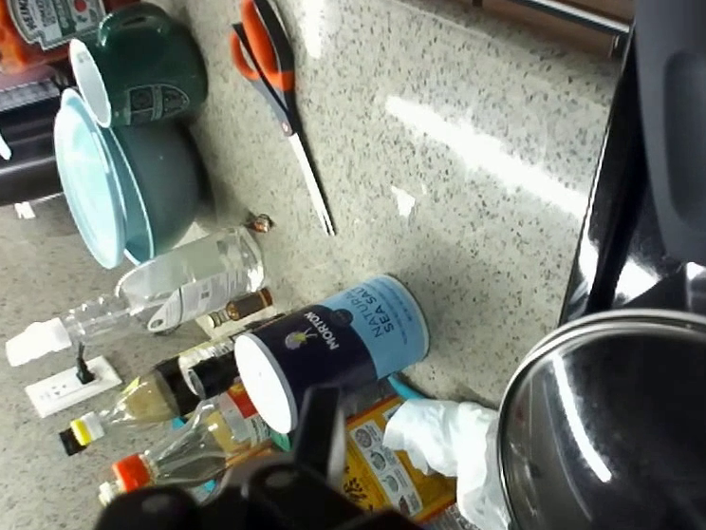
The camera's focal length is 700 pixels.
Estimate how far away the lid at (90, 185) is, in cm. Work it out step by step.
True span: about 20.0 cm
Edge pixels: (67, 89), (111, 268)
Span in pixels = sqrt((111 - 67)^2 + (268 - 89)^2) = 184 px
Distance = focal length * true span / span in pixels = 700 * 20.0 / 184 = 76.1 cm
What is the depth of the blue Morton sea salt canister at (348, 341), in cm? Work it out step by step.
True span: about 15.3 cm
Edge pixels: (247, 392), (417, 307)
Span in pixels = sqrt((417 - 247)^2 + (392 - 307)^2) = 190 px
Distance = focal length * true span / span in pixels = 700 * 15.3 / 190 = 56.4 cm
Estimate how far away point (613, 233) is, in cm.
31.9
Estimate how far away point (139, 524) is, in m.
0.101
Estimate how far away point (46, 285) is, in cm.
115.4
